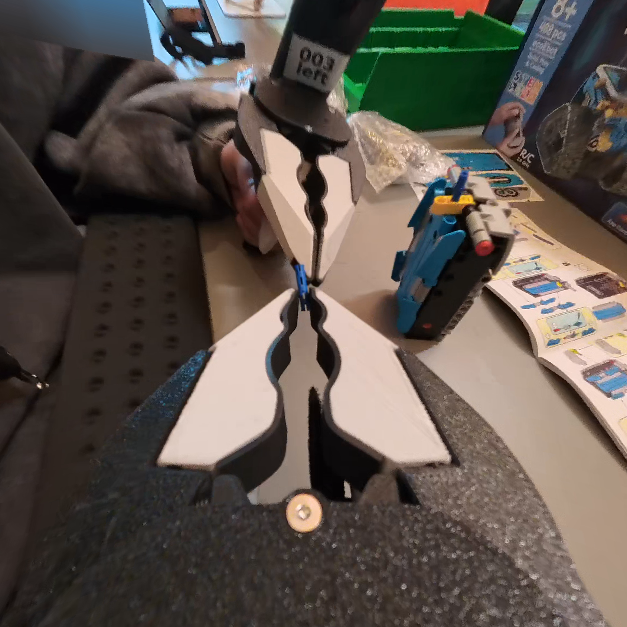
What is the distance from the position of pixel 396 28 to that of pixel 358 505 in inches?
28.81

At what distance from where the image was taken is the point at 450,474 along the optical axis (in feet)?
0.199

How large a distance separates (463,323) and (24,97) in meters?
0.422

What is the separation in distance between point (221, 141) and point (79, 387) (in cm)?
23.1

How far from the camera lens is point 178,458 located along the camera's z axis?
6.3 cm

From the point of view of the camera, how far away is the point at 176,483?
0.058 metres

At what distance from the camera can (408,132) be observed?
380mm

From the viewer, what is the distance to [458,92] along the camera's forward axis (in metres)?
0.455

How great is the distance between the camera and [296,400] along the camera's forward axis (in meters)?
0.216

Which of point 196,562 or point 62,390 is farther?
point 62,390

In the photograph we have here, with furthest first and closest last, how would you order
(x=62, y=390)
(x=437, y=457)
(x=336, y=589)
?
(x=62, y=390)
(x=437, y=457)
(x=336, y=589)

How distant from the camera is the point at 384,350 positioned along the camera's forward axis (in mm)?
94

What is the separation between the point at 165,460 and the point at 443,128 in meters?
0.604

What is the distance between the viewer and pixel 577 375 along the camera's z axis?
234 millimetres

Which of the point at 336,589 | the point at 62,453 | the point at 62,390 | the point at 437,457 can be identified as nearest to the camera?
the point at 336,589

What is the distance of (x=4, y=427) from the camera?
7.92 inches

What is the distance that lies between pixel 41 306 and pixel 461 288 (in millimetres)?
339

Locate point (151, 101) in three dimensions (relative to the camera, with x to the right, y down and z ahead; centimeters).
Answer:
(-14.2, -18.6, 26.6)

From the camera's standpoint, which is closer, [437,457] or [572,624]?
[572,624]

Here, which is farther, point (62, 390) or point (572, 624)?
point (62, 390)

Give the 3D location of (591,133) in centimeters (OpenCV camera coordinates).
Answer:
(32.0, -20.7, 35.8)

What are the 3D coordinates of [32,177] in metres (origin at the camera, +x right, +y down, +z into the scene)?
(-0.235, -0.113, 0.250)

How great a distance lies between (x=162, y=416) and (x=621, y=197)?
0.498m
